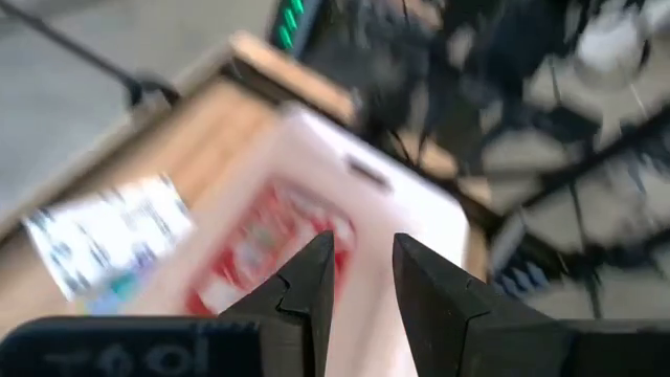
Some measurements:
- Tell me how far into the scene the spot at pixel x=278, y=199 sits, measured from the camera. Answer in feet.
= 1.7
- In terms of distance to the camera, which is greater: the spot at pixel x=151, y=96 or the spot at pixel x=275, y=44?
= spot at pixel x=275, y=44
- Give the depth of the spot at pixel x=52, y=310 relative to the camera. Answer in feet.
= 1.4
